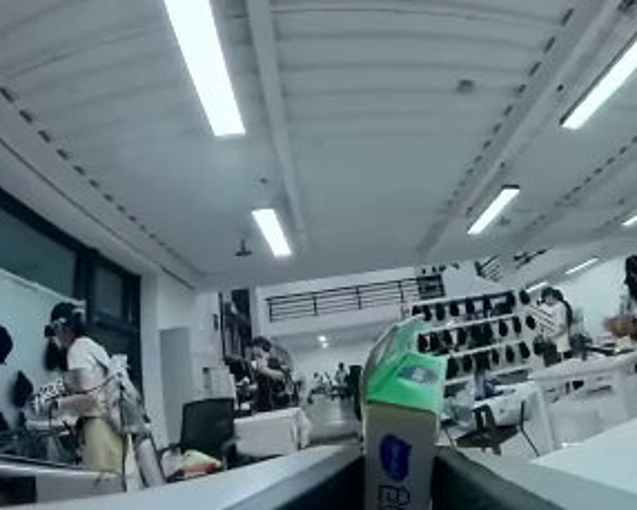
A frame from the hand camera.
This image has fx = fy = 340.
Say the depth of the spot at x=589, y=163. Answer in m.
Approximately 3.217 m.
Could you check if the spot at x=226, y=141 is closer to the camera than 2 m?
No.
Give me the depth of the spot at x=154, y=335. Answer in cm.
Maybe 420.6 cm.
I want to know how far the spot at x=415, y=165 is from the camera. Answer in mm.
Around 3318 mm.
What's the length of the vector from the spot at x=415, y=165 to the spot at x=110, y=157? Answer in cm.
That's roughly 278.6 cm.
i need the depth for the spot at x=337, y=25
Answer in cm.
It's about 184.6 cm away.
